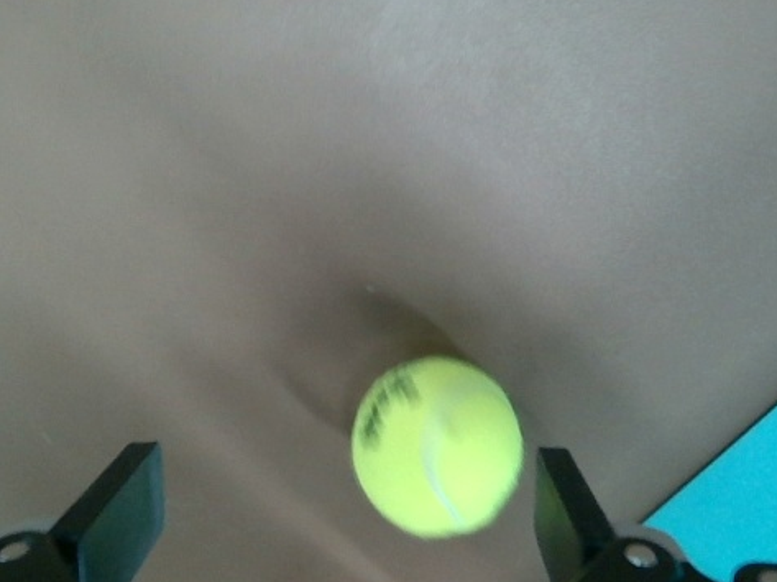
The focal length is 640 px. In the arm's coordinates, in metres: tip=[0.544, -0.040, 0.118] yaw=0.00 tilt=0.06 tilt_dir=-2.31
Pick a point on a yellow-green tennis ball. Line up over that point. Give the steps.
Yellow-green tennis ball: pixel (437, 446)
Where the gripper would land: (381, 322)
Error right in the image ≈ 0.023 m
Error up in the image ≈ -0.027 m
Image right, in the arm's axes = (cos(yaw), sin(yaw)) = (cos(0.00), sin(0.00)) = (1.000, 0.000)
Image up, in the arm's axes = (-sin(yaw), cos(yaw)) = (0.000, 1.000)
Move = error right × image right + error up × image up = 0.023 × (1.000, 0.000) + (-0.027) × (0.000, 1.000) = (0.023, -0.027) m
New position = tip + move = (0.544, -0.040) + (0.023, -0.027) = (0.567, -0.067) m
Distance to move = √(0.023² + (-0.027)²) = 0.035 m
Lined up before the move (within 0.02 m)? 0.035 ≥ 0.02, so no
